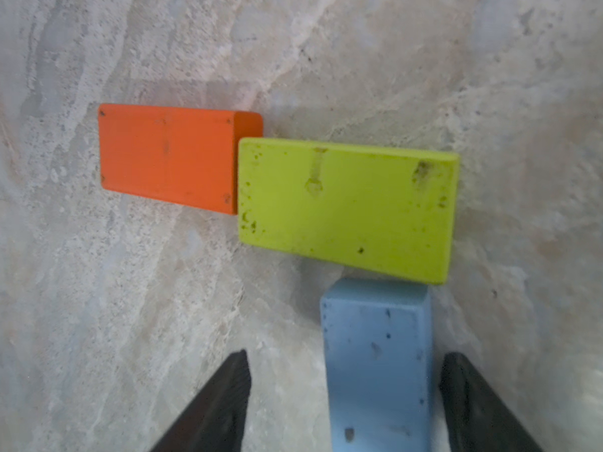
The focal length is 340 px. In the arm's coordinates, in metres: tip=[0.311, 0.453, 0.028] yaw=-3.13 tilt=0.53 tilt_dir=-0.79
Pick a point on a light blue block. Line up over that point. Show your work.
Light blue block: pixel (378, 374)
Where the gripper would land: (354, 371)
Offset right in the picture: about 0.007 m
Offset up in the picture: about 0.001 m
Picture right, in the arm's axes = (cos(yaw), sin(yaw)) = (cos(-3.13), sin(-3.13)) = (-1.000, -0.012)
Picture up, in the arm's axes = (-sin(yaw), cos(yaw)) = (0.012, -1.000)
Move = offset right * picture right + offset up * picture up = 0.007 * (-1.000, -0.012) + 0.001 * (0.012, -1.000) = (-0.007, -0.001) m
New position = tip + move = (0.311, 0.453) + (-0.007, -0.001) = (0.304, 0.452) m
Length of the move = sqrt((-0.007)^2 + (-0.001)^2) = 0.007 m
Lined up already (within 0.02 m)? 0.007 < 0.02, so yes
